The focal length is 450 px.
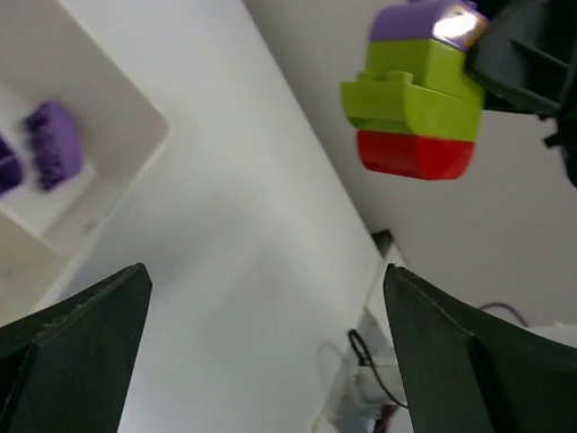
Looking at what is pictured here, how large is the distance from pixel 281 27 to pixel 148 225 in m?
0.47

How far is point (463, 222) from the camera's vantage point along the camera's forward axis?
78.1cm

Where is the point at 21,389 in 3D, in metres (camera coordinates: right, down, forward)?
(-0.047, 0.030, 0.076)

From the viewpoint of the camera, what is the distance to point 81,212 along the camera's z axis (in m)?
0.35

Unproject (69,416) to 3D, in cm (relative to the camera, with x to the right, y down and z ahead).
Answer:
(-4.7, 4.3, 9.4)

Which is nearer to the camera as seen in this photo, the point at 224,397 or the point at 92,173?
the point at 92,173

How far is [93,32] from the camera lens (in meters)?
0.43

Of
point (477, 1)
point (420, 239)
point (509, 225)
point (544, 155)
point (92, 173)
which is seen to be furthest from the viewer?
point (420, 239)

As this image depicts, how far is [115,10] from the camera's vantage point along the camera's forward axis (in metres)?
0.46

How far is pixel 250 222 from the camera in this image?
0.53m

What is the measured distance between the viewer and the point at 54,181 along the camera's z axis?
0.34 m

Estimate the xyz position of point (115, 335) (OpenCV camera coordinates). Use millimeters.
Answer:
(-47, 32, 119)

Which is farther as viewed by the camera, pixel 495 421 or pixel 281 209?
pixel 281 209

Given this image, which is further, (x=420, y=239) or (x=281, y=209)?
(x=420, y=239)

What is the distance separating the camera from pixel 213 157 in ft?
1.70

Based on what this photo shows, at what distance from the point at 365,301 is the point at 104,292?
0.62m

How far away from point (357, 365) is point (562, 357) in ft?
1.85

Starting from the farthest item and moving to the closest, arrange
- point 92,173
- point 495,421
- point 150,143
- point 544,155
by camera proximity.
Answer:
1. point 544,155
2. point 92,173
3. point 150,143
4. point 495,421

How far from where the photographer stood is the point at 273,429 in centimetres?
45.8

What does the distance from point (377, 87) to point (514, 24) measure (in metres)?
0.09

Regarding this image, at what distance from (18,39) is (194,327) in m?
0.27

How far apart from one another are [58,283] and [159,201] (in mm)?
202

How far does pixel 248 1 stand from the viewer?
73.7cm
